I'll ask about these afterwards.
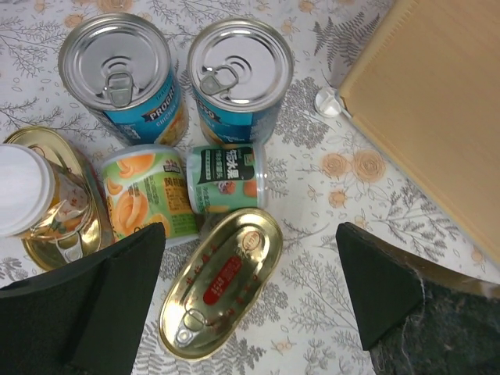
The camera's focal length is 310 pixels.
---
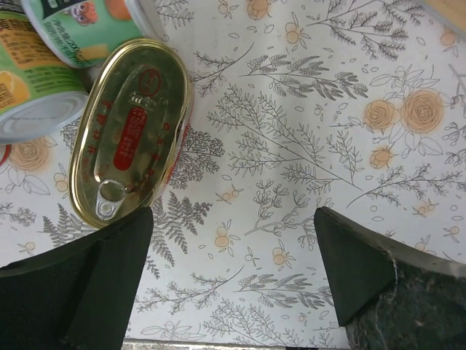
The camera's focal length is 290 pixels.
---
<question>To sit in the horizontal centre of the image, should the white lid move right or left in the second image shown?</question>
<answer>Right.</answer>
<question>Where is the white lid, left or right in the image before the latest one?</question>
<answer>Left.</answer>
